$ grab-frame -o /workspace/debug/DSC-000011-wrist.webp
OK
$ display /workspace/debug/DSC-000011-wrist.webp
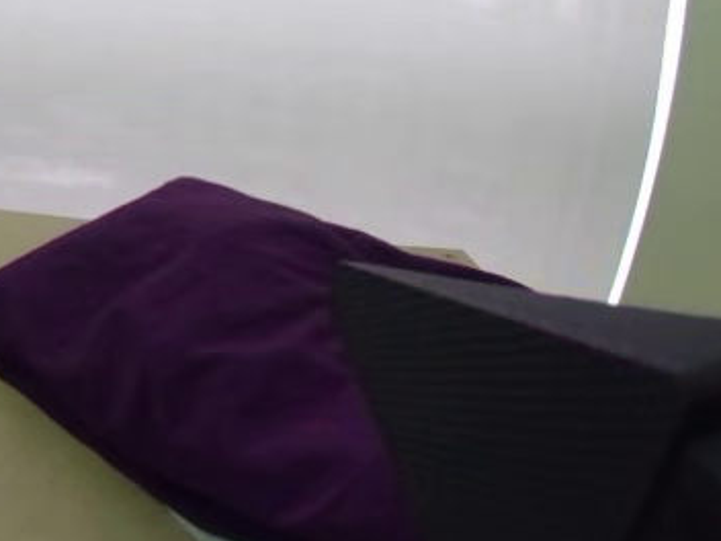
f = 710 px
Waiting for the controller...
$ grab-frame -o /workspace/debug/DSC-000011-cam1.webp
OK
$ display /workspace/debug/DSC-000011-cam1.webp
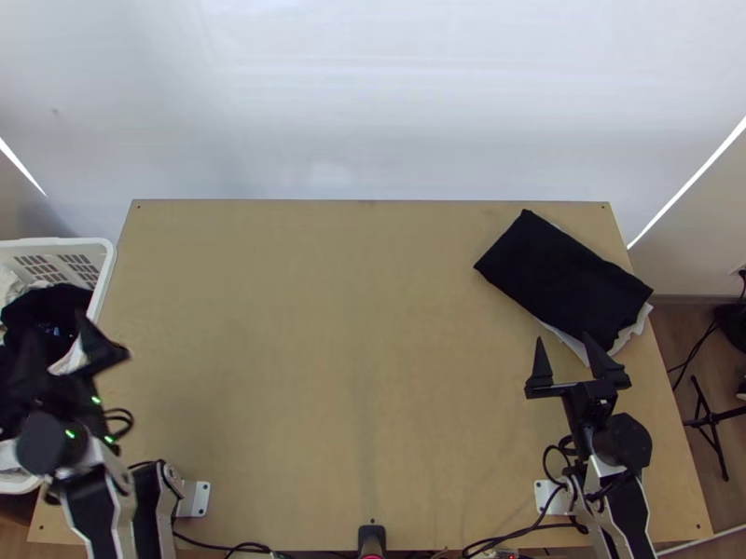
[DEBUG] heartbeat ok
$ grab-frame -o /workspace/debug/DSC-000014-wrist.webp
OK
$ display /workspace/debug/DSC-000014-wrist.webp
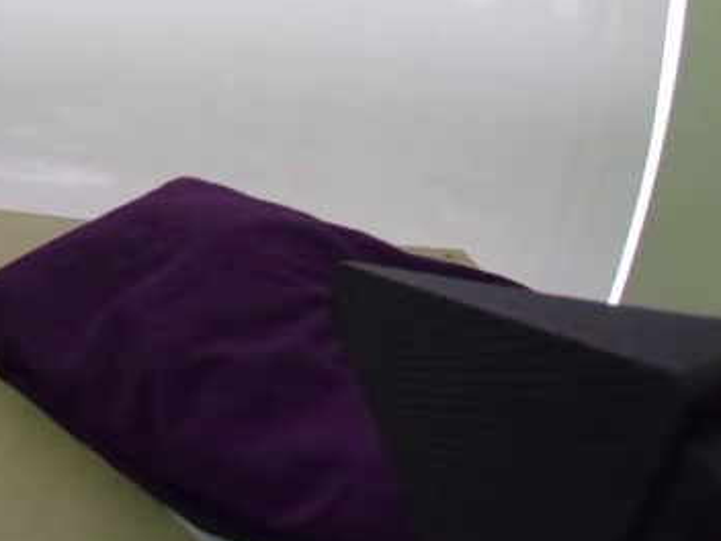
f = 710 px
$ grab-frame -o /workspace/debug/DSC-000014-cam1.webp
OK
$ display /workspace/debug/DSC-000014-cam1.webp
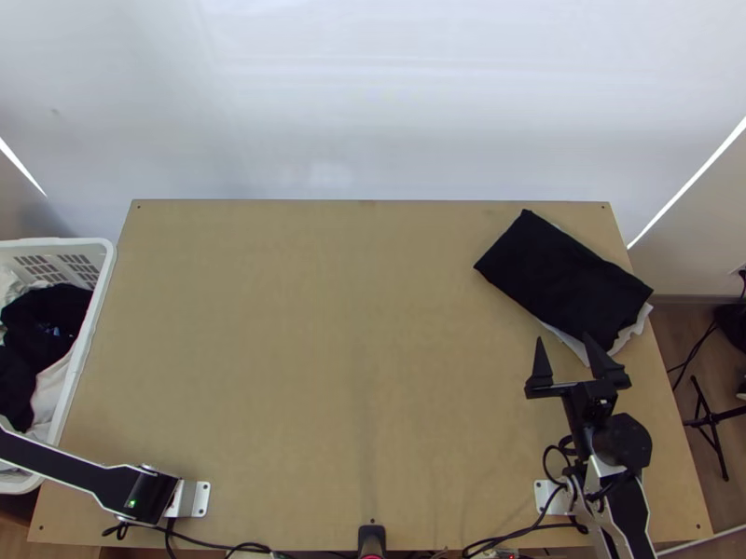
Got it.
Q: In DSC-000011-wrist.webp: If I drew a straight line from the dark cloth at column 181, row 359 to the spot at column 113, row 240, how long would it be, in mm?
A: 110 mm
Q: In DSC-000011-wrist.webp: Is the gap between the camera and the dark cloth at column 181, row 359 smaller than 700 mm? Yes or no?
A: Yes
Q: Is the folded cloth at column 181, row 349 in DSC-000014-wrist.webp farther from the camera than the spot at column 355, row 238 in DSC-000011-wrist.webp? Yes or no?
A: No
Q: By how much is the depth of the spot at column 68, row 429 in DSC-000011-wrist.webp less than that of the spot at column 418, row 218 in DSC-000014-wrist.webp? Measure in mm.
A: 444 mm
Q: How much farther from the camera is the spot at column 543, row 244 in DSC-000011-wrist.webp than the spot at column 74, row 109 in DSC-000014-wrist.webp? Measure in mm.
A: 196 mm
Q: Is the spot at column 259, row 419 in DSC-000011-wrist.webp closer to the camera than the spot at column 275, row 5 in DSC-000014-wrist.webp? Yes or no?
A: Yes
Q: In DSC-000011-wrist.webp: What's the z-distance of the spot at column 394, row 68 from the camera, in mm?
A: 664 mm
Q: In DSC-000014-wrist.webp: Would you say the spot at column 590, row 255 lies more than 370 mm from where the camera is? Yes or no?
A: Yes
